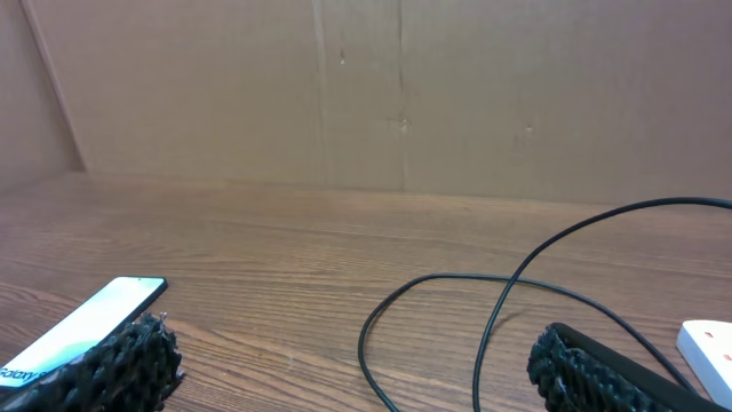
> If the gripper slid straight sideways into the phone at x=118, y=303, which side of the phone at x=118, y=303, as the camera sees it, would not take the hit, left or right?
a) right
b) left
b)
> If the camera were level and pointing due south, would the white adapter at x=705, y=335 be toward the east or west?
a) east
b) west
b)
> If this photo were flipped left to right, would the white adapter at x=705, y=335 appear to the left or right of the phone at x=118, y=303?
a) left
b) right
a)
